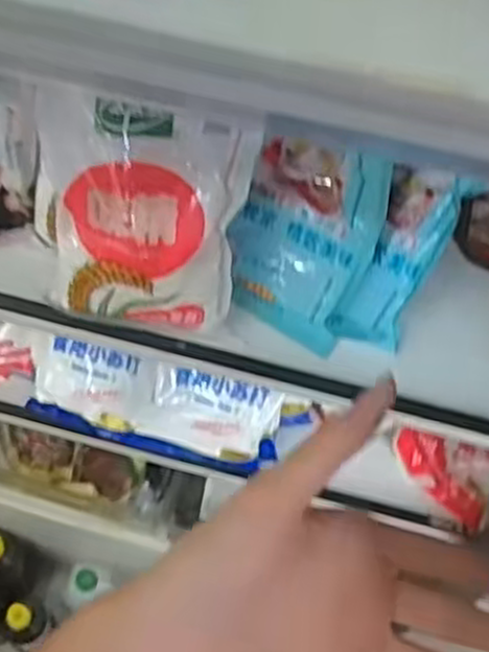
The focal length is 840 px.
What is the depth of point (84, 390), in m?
0.814
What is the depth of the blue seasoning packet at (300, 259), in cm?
59.5
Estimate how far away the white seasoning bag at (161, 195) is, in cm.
55.4
